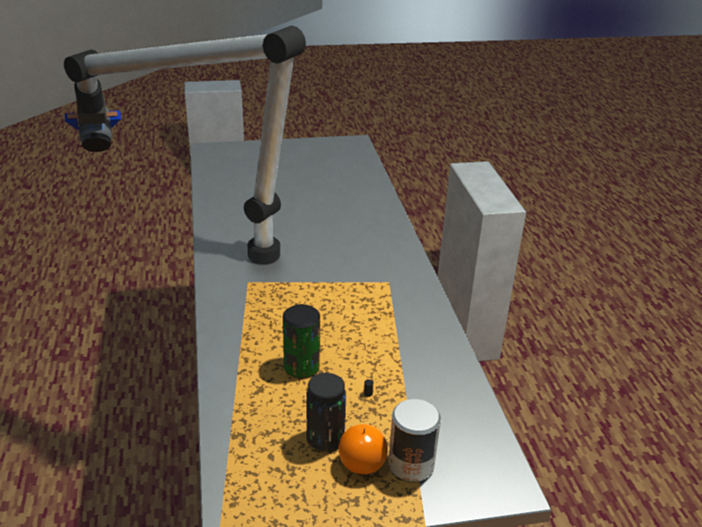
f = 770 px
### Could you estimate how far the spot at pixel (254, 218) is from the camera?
1.63 meters

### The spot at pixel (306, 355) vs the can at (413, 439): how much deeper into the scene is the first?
0.21 meters

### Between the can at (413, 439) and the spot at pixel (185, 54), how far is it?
0.86 meters

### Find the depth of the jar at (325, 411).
1.18 meters

